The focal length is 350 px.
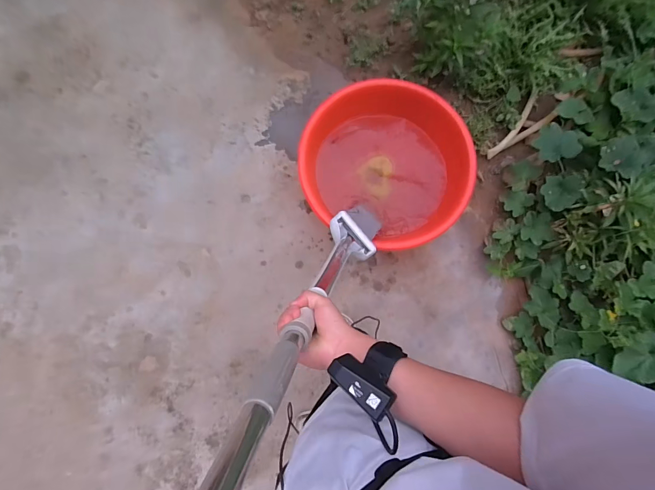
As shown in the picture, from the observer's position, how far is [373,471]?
355 millimetres

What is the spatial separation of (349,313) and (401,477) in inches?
41.50

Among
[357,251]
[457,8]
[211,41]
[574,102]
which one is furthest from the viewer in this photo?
[211,41]

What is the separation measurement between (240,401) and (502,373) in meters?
1.03

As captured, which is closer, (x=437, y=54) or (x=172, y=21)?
(x=437, y=54)

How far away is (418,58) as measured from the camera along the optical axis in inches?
54.79

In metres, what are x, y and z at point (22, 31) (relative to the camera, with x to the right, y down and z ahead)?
(-1.331, -0.933, 1.528)

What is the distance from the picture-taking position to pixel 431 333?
4.483 ft

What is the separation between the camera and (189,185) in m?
1.43

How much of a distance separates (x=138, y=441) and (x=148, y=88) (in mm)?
1426

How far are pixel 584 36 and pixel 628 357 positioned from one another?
1287 mm

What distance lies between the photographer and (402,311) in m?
1.38

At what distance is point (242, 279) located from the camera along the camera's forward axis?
55.18 inches

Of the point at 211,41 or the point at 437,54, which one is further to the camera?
the point at 211,41

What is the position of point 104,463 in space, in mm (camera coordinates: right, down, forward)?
(-834, 821, 1287)

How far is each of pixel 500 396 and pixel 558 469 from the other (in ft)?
0.24

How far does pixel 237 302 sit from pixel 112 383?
21.55 inches

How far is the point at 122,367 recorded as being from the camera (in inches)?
51.69

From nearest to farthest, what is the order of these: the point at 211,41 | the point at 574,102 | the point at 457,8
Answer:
1. the point at 457,8
2. the point at 574,102
3. the point at 211,41

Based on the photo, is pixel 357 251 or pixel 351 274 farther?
pixel 351 274

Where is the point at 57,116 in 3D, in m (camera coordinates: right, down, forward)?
(-1.129, -0.538, 1.455)

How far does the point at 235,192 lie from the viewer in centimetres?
142.9

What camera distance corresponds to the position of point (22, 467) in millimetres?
1286
